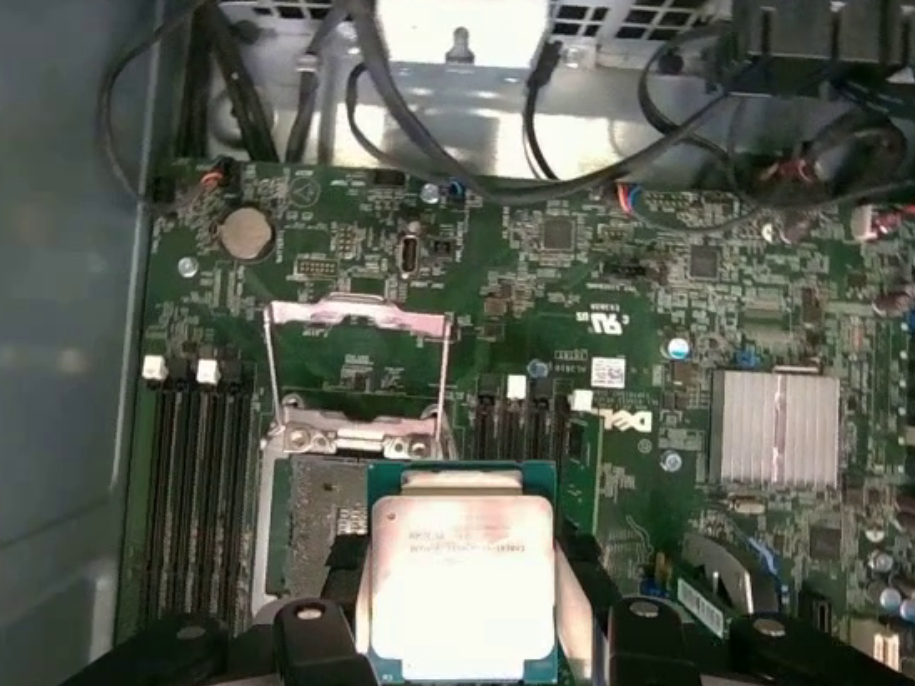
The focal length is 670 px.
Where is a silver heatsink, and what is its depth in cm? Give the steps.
Location: (773, 419)
Edge pixels: (713, 427), (838, 432)
Size in the image = sqrt((838 - 713)^2 + (432 - 427)^2) = 125 px
Physical size: about 4.6 cm
Distance from the camera = focal length * physical size / size in the image = 670 * 4.6 / 125 = 24.7 cm
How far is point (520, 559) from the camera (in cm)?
15.0
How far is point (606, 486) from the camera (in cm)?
25.6
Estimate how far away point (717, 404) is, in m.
0.250
